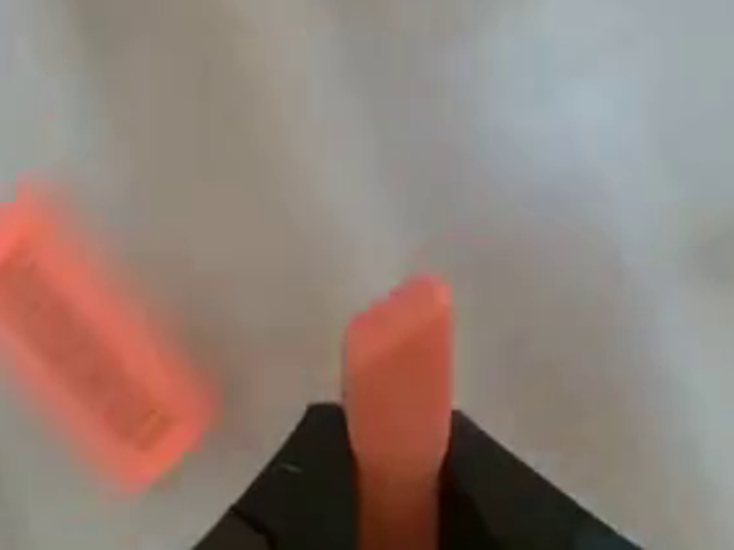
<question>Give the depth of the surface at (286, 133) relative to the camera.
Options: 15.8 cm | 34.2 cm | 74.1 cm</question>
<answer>15.8 cm</answer>
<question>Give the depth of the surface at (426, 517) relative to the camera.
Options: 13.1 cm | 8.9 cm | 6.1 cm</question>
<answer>8.9 cm</answer>
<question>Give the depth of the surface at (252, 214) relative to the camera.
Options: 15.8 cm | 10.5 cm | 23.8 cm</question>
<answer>15.8 cm</answer>
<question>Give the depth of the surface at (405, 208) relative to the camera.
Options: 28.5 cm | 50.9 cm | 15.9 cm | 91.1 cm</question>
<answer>15.9 cm</answer>
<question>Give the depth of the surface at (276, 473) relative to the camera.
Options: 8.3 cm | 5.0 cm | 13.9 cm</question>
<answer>8.3 cm</answer>
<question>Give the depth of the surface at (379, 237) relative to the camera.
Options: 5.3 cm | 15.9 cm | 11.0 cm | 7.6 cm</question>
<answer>15.9 cm</answer>
